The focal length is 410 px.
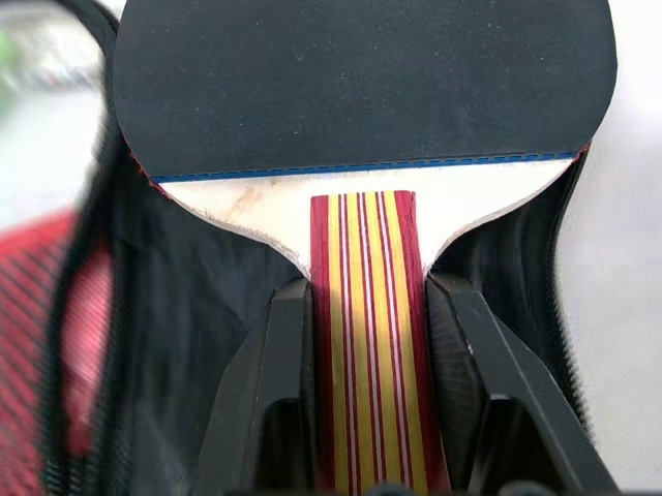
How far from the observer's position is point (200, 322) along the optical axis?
0.424ft

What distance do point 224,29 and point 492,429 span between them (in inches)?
4.83

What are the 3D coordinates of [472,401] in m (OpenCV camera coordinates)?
(0.022, 0.024, 0.063)

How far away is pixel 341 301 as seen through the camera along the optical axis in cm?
8.4

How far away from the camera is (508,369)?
62mm

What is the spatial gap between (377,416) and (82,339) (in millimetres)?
97

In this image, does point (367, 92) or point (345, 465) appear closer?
point (345, 465)

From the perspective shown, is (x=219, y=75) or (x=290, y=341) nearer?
(x=290, y=341)

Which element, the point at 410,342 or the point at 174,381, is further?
the point at 174,381

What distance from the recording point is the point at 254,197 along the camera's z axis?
0.11 metres

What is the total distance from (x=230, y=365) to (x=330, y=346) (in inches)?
0.83

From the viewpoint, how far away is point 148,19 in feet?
0.40

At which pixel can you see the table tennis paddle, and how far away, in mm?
[362,84], 114 mm

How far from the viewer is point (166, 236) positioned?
142 millimetres

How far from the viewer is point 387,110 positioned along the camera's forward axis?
112 mm

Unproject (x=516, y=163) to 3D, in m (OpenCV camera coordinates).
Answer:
(0.050, -0.022, 0.106)

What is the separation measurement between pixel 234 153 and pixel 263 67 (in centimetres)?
2.8

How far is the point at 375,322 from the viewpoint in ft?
0.27
